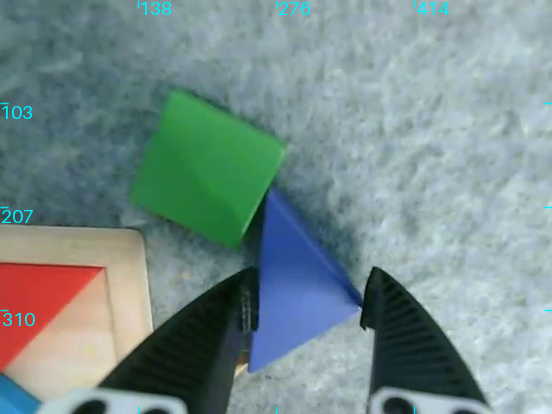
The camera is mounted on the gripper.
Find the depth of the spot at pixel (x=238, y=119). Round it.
~0.11 m

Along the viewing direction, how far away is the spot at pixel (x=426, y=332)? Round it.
~0.09 m

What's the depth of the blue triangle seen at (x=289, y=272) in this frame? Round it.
~0.11 m

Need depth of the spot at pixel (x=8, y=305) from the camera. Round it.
~0.13 m

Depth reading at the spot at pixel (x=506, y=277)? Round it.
~0.13 m

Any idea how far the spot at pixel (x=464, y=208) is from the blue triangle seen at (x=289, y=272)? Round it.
~0.06 m

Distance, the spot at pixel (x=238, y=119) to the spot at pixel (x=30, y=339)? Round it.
~0.10 m

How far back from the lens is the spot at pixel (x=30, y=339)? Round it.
~0.13 m

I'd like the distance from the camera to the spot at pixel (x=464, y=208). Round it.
~0.12 m

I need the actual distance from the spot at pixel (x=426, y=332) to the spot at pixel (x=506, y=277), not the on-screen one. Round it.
~0.05 m

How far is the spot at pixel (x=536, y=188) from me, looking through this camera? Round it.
~0.12 m

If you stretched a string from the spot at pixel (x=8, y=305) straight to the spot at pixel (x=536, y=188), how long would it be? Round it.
~0.17 m

